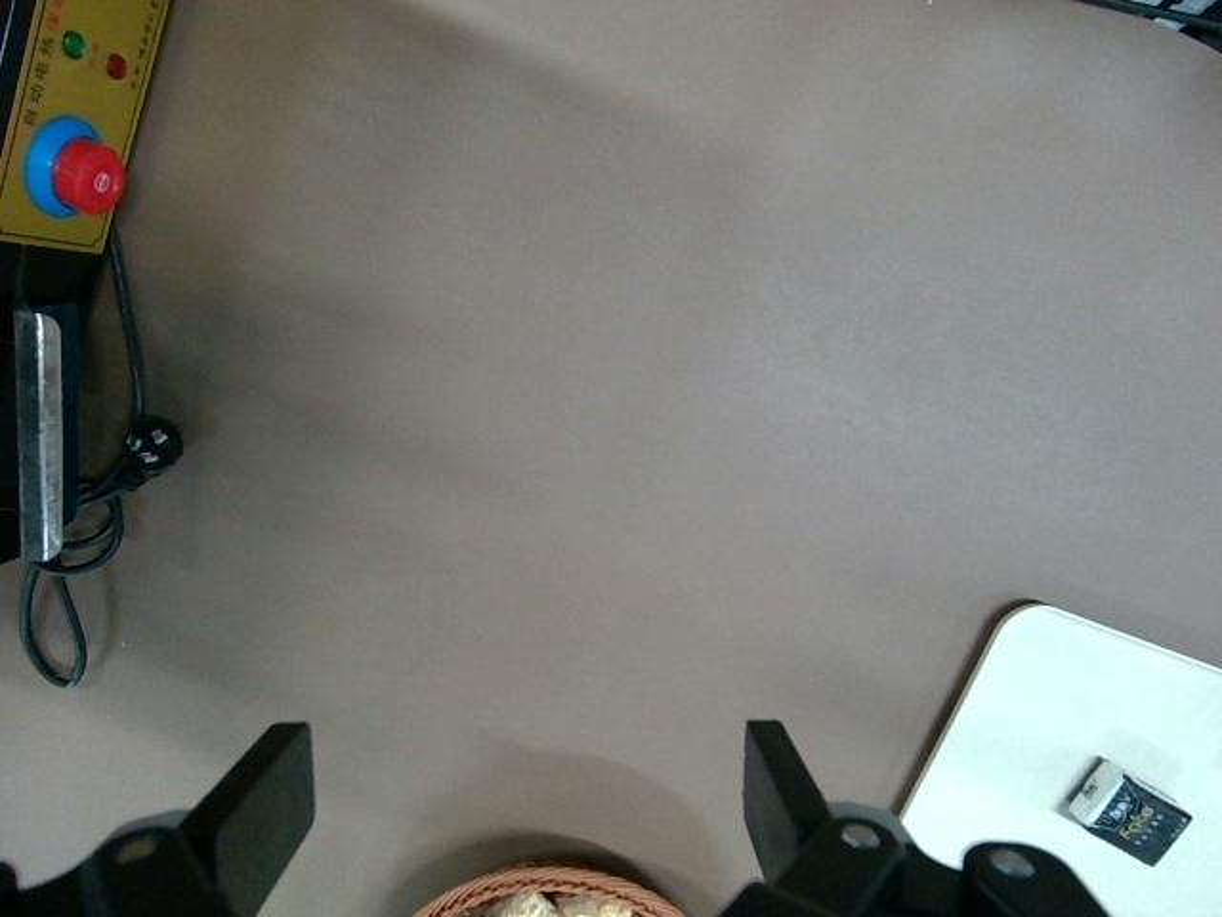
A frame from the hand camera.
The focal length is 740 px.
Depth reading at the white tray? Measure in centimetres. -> 53.3
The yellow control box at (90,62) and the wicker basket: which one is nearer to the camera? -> yellow control box
